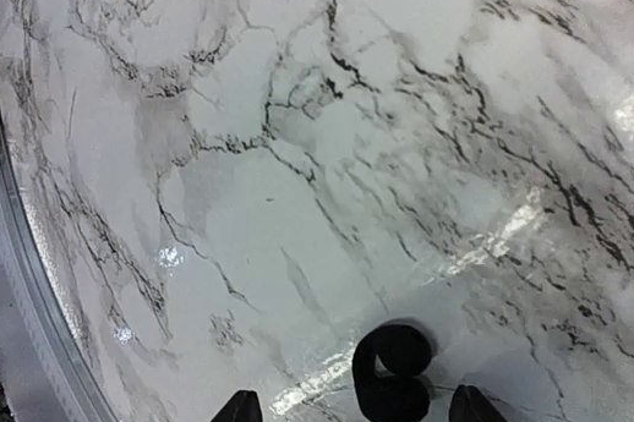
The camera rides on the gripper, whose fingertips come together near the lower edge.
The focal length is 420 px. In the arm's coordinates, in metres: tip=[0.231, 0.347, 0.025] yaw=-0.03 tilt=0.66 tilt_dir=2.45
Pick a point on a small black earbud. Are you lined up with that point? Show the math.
Small black earbud: pixel (394, 401)
Where the gripper would land if lowered vertically: (371, 398)
Gap right in the image ~ 0.006 m
Gap up in the image ~ -0.001 m
Image right, in the arm's axes = (cos(yaw), sin(yaw)) = (cos(-0.03), sin(-0.03)) = (1.000, -0.030)
Image up, in the arm's axes = (-sin(yaw), cos(yaw)) = (0.030, 1.000)
Move = gap right * image right + gap up * image up = 0.006 * (1.000, -0.030) + (-0.001) * (0.030, 1.000) = (0.006, -0.001) m
Goal = tip + move = (0.231, 0.347) + (0.006, -0.001) = (0.237, 0.346) m
Distance to move = sqrt(0.006**2 + (-0.001)**2) = 0.006 m
Lined up (within 0.02 m)? 0.006 < 0.02, so yes
